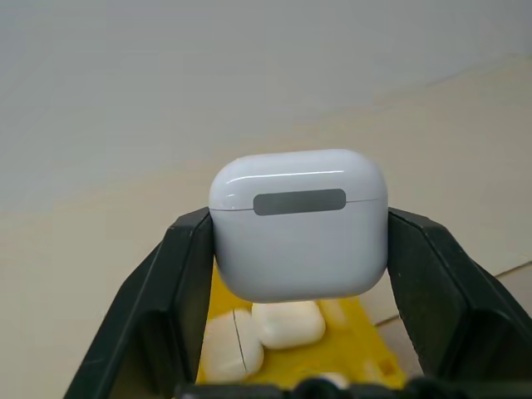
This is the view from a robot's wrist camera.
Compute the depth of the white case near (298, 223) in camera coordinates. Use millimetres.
88 millimetres or so.

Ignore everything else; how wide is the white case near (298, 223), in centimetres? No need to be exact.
5 centimetres wide.

